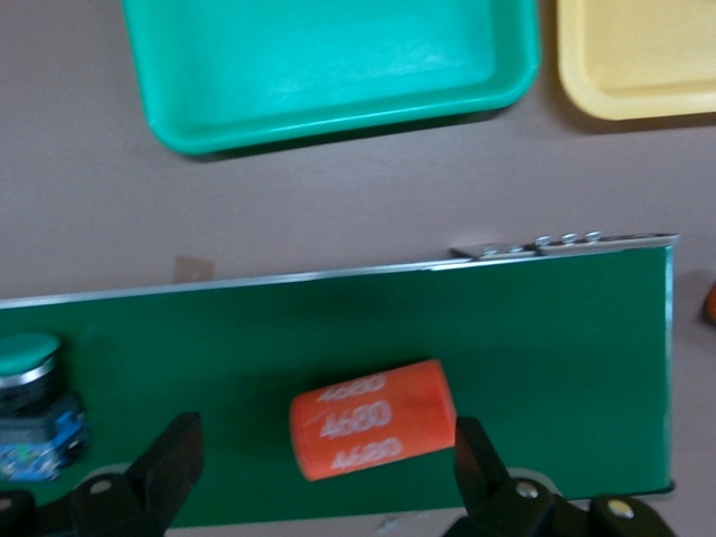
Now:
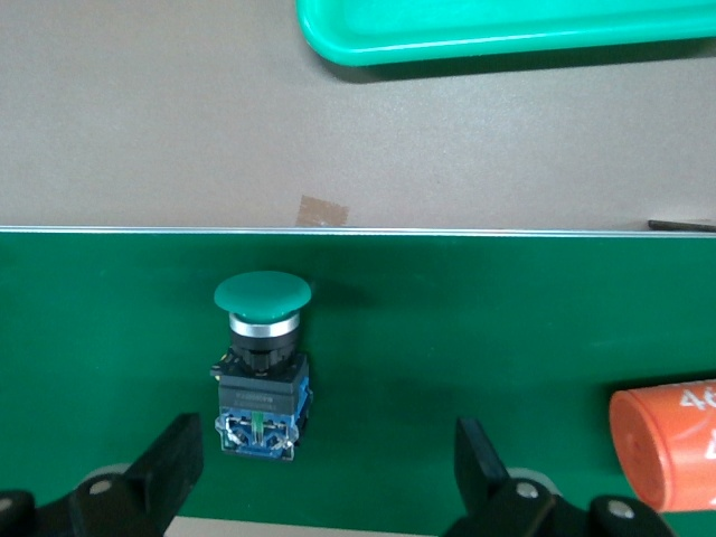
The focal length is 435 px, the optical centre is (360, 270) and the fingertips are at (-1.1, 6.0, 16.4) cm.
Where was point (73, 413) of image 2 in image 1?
out of view
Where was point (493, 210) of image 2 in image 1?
[329, 252]
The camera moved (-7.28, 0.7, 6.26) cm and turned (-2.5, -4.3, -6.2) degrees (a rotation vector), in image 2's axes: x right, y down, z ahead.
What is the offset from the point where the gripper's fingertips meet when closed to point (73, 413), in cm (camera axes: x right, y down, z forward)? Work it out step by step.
Match in image 1: out of view, so can't triangulate
Estimated depth ≈ 22.0 cm
Right of the camera ≈ -14.8 cm
Down from the camera ≈ 7.3 cm
From the fingertips = (right, down, depth) - fingertips = (-14.8, 7.3, 22.0) - (-1.1, 6.0, 16.4) = (-13.7, 1.3, 5.6) cm
Between the fingers? no
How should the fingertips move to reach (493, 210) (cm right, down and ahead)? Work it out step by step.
Match in image 1: (329, 252)
Lens distortion: small
With the camera's turn undone = (329, 252) rotated by (2.5, 4.3, 6.2) degrees = (365, 232)
Disparity in x = 365 - 493 = -128 px
Pixels from centre = 365 - 360 = 5 px
Depth = (focal length · move right - pixels from centre · move ahead) / disparity = (435 · (-7.28) - 5 · 6.26) / (-128) = (-3166.8 - 31.3) / (-128) = -3198.1 / (-128) = 25.0 cm
Right of the camera = (x - centre x) · depth / focal length = (493 - 360) · 25.0 / 435 = 7.6 cm
Down from the camera = (y - centre y) · depth / focal length = (210 - 270) · 25.0 / 435 = -3.4 cm
From the fingertips = (right, down, depth) - fingertips = (7.6, -3.4, 25.0) - (-1.1, 6.0, 16.4) = (8.7, -9.4, 8.6) cm
Between the fingers? no
